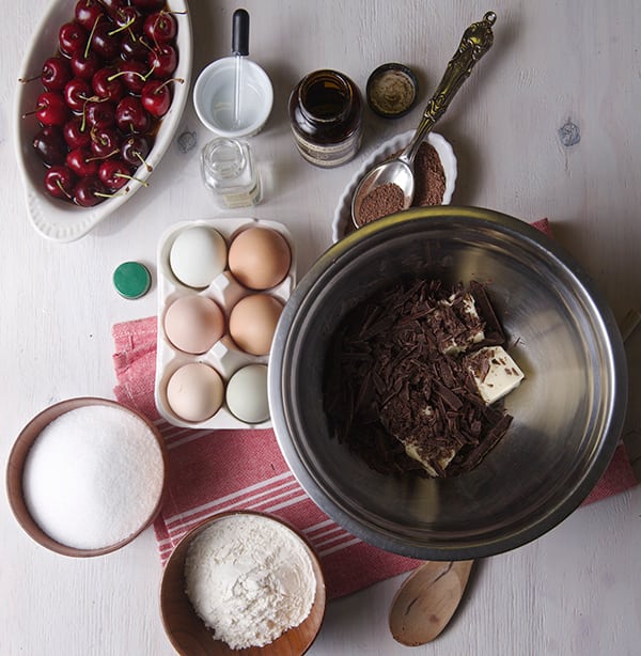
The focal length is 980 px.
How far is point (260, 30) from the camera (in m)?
0.83
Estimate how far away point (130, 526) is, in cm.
76.9
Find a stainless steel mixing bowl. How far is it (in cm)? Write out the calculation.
Location: (538, 408)
Edges: (362, 229), (551, 527)
Size in the image = √((551 − 362)² + (527 − 229)²) = 353 px
Real size ≈ 25.1 cm
Depth = focal length × real size ÷ size in the image = 980 × 25.1 ÷ 353 = 69.7 cm
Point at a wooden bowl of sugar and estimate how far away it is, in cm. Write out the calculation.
Location: (86, 475)
Edges: (26, 531), (147, 420)
Size in the image = √((147 − 26)² + (531 − 420)²) = 164 px
Real size ≈ 12.9 cm
Depth = focal length × real size ÷ size in the image = 980 × 12.9 ÷ 164 = 77.1 cm
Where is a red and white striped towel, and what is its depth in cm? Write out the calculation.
Location: (259, 474)
Edges: (118, 397), (618, 492)
Size in the image = √((618 − 118)² + (492 − 397)²) = 509 px
Real size ≈ 41.5 cm
Depth = focal length × real size ÷ size in the image = 980 × 41.5 ÷ 509 = 79.9 cm
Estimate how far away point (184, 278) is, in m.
0.78
